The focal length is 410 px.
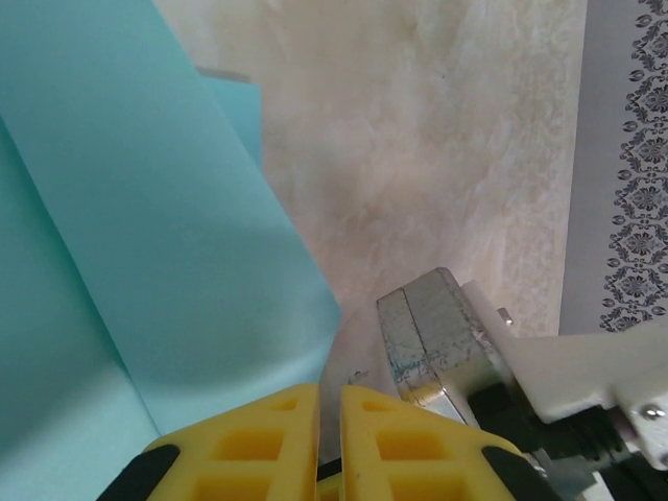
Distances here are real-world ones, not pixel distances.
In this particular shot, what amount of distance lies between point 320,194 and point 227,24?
0.196 ft

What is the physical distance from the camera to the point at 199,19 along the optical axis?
102mm

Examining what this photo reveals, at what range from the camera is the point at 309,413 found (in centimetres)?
7.5

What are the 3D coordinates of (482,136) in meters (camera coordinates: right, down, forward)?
(0.096, -0.073, 0.253)

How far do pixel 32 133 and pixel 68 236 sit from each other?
0.068 feet

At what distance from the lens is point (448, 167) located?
22.2 centimetres

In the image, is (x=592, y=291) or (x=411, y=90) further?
(x=592, y=291)

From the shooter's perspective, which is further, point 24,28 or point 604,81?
point 604,81

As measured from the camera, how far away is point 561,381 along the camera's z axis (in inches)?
2.92

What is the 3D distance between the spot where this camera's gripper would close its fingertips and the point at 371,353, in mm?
93

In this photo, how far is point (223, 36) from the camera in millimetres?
108

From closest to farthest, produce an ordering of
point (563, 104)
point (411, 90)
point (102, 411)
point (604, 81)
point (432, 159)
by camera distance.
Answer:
point (102, 411)
point (411, 90)
point (432, 159)
point (563, 104)
point (604, 81)

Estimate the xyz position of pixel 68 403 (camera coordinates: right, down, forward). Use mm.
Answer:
(-58, 33, 90)

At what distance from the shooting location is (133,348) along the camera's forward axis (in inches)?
3.81

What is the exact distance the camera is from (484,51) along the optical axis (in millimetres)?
241

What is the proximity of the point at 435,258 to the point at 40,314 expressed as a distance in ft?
0.604

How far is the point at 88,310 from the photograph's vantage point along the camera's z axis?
0.091 metres

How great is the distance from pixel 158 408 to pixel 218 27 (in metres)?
0.100

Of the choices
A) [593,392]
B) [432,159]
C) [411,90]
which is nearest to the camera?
[593,392]

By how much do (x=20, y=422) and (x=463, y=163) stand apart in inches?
8.94

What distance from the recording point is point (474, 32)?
8.92 inches

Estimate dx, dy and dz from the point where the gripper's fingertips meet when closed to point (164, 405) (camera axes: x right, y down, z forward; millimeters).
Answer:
(-43, 5, 11)

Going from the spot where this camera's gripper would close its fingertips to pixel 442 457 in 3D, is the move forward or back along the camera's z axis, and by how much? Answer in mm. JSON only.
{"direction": "back", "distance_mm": 25}

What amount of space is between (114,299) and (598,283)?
64.5cm

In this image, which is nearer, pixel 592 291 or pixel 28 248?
pixel 28 248

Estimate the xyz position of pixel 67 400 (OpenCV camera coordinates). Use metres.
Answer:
(-0.058, 0.032, 0.090)

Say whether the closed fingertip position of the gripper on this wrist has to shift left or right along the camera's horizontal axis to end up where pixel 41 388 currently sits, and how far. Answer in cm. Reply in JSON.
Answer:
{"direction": "left", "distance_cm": 6.1}
